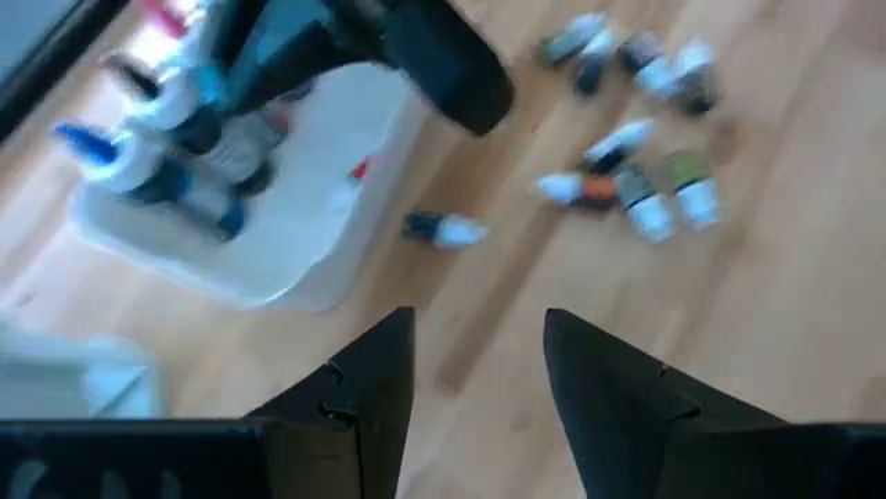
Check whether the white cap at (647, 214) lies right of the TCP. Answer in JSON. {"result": true}
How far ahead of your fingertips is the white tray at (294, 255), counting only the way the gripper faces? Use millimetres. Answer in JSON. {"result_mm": 184}
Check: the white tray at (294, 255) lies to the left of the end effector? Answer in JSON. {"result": true}
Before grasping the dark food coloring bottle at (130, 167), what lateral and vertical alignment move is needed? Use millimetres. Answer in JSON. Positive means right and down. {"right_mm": -166, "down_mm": -21}
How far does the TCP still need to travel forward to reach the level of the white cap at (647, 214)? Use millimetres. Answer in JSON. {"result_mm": 166}
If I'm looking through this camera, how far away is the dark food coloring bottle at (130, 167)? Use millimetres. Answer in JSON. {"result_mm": 218}
